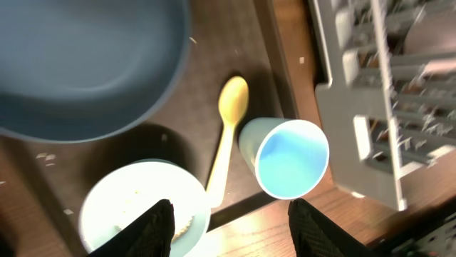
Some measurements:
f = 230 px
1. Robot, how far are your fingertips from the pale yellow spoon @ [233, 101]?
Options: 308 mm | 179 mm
179 mm
